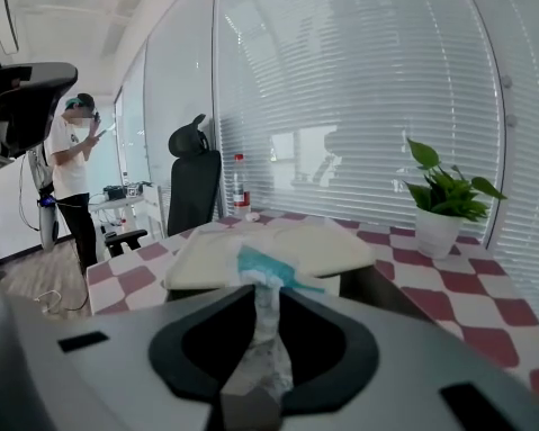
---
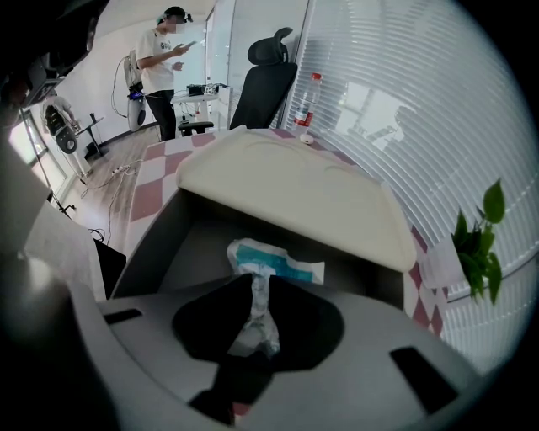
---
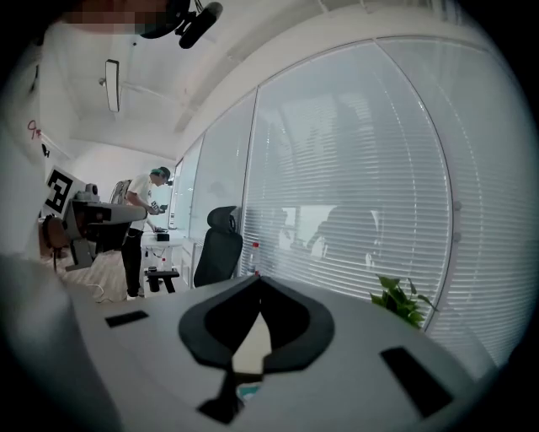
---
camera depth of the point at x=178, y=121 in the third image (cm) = 249
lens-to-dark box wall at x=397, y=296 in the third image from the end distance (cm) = 15
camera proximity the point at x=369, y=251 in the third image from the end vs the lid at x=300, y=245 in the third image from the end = point at x=369, y=251 in the third image from the end
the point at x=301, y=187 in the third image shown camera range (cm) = 63
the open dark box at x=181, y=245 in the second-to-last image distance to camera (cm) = 13
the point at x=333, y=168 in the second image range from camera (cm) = 15
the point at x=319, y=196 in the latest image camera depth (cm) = 56
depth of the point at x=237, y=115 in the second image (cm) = 67
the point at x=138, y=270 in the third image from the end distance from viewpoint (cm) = 29
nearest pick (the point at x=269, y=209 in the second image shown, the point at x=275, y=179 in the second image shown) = point at x=269, y=209 in the second image shown
